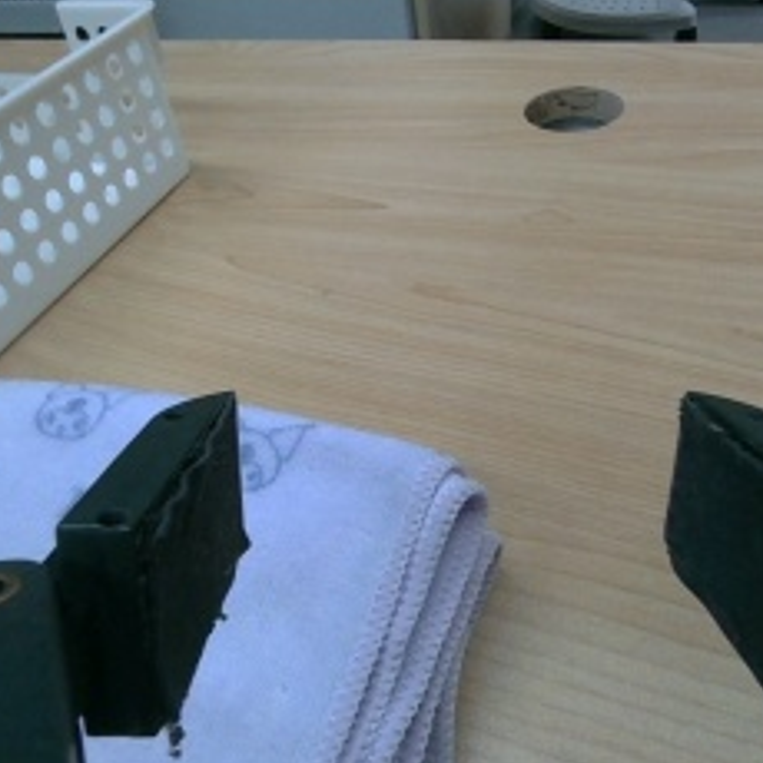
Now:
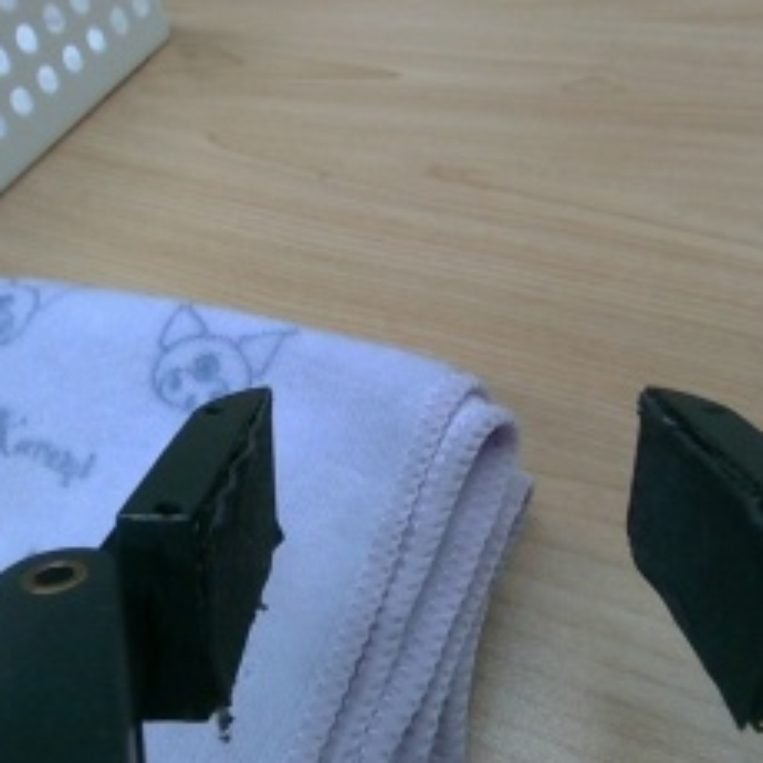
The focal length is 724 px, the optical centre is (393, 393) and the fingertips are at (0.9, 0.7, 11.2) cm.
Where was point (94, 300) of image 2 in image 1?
[152, 402]
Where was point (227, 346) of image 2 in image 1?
[260, 437]
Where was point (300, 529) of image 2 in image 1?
[322, 577]
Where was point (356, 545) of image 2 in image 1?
[366, 588]
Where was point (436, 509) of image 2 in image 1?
[426, 559]
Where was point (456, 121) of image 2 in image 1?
[435, 246]
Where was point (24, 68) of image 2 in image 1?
[73, 204]
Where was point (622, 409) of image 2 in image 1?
[573, 483]
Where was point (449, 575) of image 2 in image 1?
[437, 610]
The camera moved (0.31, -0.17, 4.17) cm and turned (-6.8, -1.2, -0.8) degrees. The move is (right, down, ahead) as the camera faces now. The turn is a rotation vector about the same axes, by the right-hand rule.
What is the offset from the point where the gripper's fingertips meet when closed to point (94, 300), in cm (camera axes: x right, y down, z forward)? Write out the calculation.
Match in image 1: (152, 402)
Lens distortion: small
With the camera's turn undone = (152, 402) rotated by (6.8, 1.2, 0.8) degrees = (168, 313)
Parallax in x = 168 - 94 = 74 px
Pixels from centre = 168 - 393 = -225 px
Depth = (focal length · move right - pixels from centre · move ahead) / parallax = (724 · 0.31 - (-225) · 4.17) / 74 = (224.44 - (-938.25)) / 74 = 1162.69 / 74 = 15.7 cm
Right of the camera = (x - centre x) · depth / focal length = (94 - 393) · 15.7 / 724 = -6.5 cm
Down from the camera = (y - centre y) · depth / focal length = (300 - 393) · 15.7 / 724 = -2.0 cm
Offset = (right, down, depth) - fingertips = (-6.5, -2.0, 15.7) - (0.9, 0.7, 11.2) = (-7.4, -2.7, 4.5) cm
Between the fingers? no
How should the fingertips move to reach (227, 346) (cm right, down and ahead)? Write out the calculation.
Match in image 1: (260, 437)
Lens distortion: small
With the camera's turn undone = (260, 437) rotated by (6.8, 1.2, 0.8) degrees = (276, 349)
Parallax in x = 276 - 227 = 49 px
Pixels from centre = 276 - 393 = -117 px
Depth = (focal length · move right - pixels from centre · move ahead) / parallax = (724 · 0.31 - (-117) · 4.17) / 49 = (224.44 - (-487.89)) / 49 = 712.33 / 49 = 14.5 cm
Right of the camera = (x - centre x) · depth / focal length = (227 - 393) · 14.5 / 724 = -3.3 cm
Down from the camera = (y - centre y) · depth / focal length = (346 - 393) · 14.5 / 724 = -0.9 cm
Offset = (right, down, depth) - fingertips = (-3.3, -0.9, 14.5) - (0.9, 0.7, 11.2) = (-4.2, -1.6, 3.3) cm
Between the fingers? no
